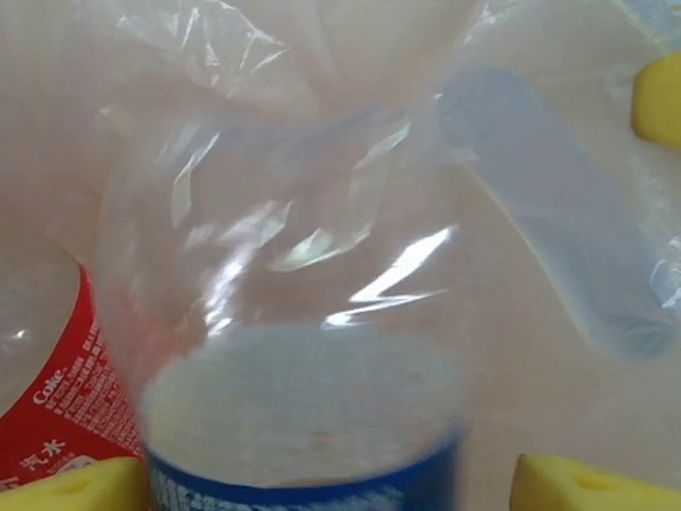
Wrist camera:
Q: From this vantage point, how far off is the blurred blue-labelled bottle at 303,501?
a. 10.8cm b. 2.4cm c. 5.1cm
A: c
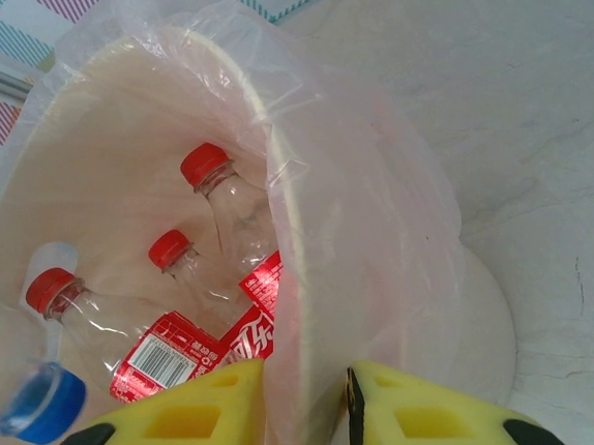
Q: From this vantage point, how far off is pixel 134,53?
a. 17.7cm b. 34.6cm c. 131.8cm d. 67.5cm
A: a
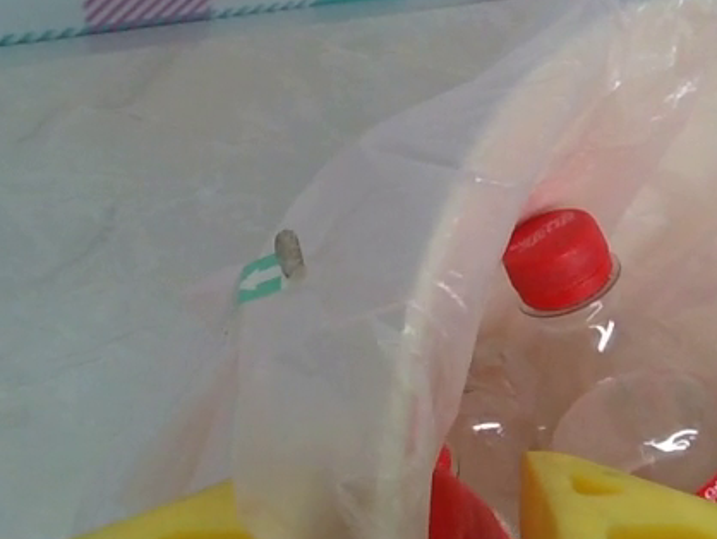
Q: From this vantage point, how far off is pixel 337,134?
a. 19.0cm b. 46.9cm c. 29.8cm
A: b
